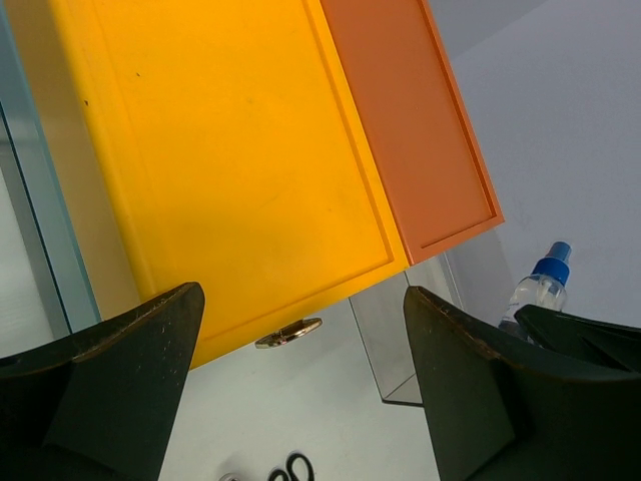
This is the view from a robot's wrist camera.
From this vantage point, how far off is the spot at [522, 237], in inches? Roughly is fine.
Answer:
26 in
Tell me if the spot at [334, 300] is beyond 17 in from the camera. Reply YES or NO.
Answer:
NO
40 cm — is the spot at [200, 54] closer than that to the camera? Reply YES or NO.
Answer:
YES
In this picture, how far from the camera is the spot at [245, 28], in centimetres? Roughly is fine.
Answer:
20 cm
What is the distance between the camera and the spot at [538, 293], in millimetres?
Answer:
266 mm
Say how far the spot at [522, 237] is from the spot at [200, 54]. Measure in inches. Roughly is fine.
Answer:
25 in
